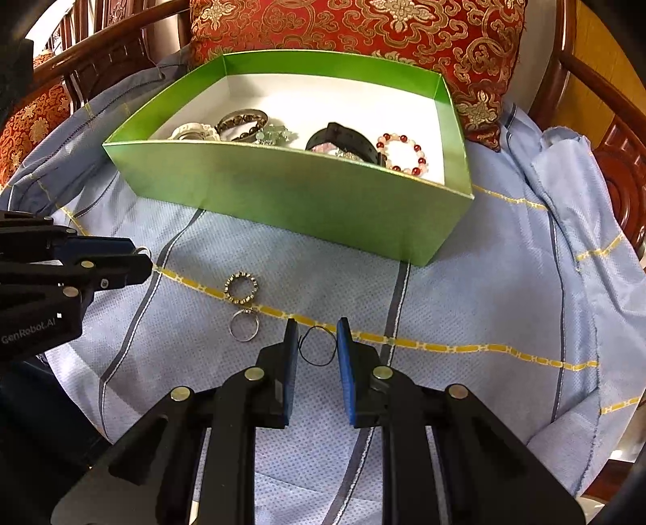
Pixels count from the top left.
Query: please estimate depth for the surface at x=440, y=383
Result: 12.2 cm.
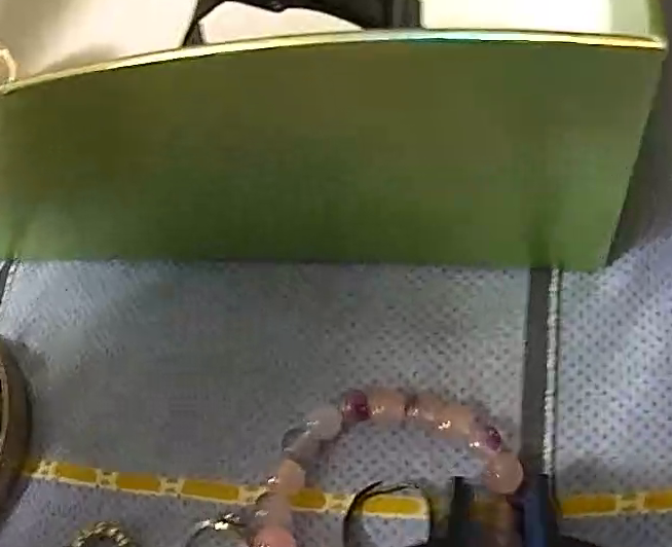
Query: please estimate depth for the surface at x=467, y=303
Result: 14.4 cm.
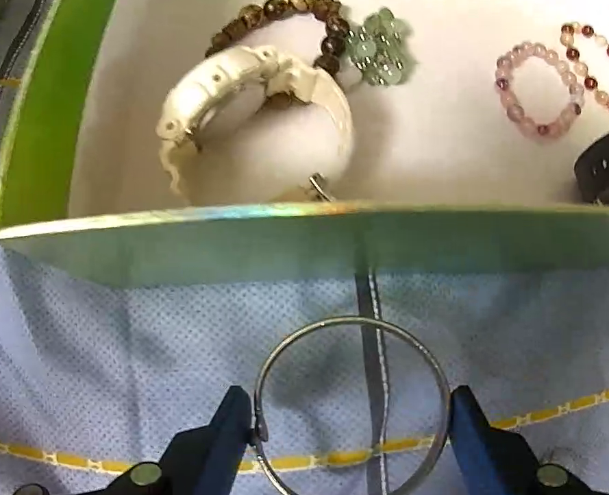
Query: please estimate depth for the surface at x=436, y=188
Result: 15.7 cm.
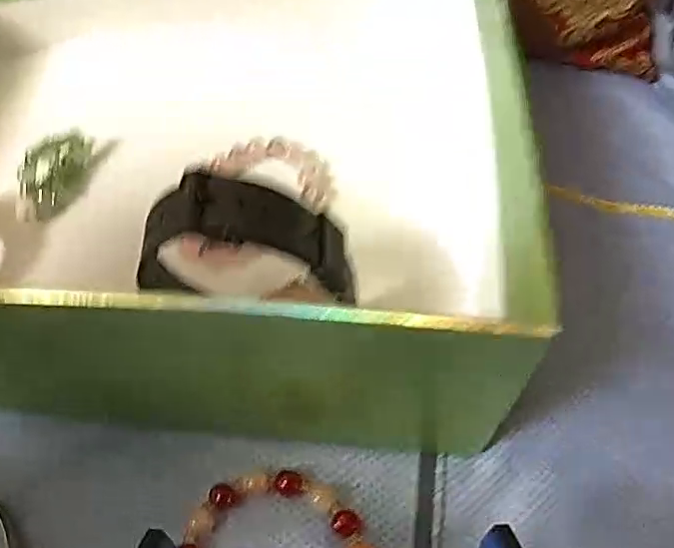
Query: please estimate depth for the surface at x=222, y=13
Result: 27.6 cm.
